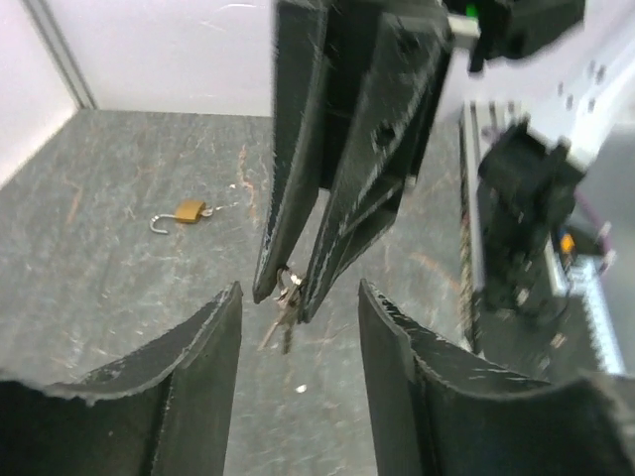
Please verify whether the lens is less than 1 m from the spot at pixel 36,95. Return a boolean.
true
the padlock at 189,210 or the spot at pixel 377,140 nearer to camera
the spot at pixel 377,140
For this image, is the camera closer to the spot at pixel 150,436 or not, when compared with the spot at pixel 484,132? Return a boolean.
true
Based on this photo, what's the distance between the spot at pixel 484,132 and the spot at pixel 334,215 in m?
0.572 m
